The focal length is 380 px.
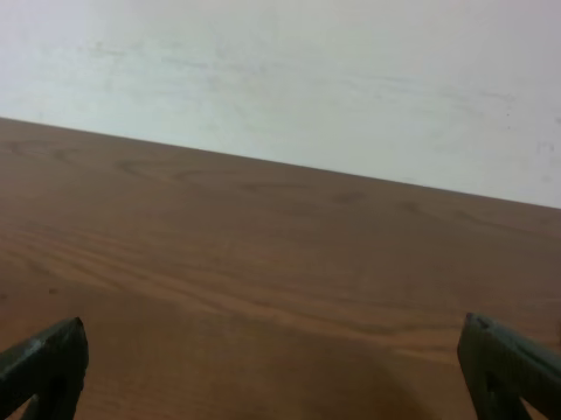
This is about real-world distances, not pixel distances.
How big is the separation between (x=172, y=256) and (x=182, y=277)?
0.034m

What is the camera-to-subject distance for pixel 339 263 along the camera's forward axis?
1.330 feet

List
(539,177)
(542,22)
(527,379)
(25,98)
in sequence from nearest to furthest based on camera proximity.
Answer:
1. (527,379)
2. (542,22)
3. (539,177)
4. (25,98)

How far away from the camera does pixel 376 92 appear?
54.5cm

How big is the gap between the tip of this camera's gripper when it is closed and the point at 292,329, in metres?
0.235

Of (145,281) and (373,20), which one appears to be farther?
(373,20)

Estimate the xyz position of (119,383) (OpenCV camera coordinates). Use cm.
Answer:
(-11.2, 12.1, 26.0)

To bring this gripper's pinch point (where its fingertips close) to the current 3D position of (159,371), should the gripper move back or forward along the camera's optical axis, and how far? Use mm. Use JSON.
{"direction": "forward", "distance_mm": 177}

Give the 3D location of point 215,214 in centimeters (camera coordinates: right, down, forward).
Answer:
(-8.0, 0.5, 46.3)

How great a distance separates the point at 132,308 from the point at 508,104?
537 millimetres

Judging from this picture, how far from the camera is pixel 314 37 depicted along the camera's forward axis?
1.724 ft

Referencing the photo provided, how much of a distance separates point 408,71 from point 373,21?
0.083 metres

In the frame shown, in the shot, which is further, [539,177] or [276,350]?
[539,177]

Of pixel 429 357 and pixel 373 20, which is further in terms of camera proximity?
pixel 373 20

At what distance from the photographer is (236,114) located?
594 mm

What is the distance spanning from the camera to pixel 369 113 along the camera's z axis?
0.560 m

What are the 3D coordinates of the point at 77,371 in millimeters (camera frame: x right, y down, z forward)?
(-49, 39, 91)

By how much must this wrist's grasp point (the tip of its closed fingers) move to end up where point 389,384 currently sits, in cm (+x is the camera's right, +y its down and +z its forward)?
(8.4, 9.6, 19.0)

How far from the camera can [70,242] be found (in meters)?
0.387

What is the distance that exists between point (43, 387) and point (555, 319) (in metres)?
0.430

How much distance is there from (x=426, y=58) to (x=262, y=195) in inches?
11.40

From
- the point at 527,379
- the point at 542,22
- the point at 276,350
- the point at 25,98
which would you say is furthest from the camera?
the point at 25,98

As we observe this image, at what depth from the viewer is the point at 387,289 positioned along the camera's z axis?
14.81 inches

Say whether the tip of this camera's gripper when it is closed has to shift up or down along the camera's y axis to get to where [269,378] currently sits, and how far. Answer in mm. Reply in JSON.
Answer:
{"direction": "down", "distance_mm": 89}

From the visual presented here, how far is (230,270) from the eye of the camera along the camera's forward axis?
37.7cm

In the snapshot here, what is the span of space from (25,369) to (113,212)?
0.401m

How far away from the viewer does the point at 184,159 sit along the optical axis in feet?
1.951
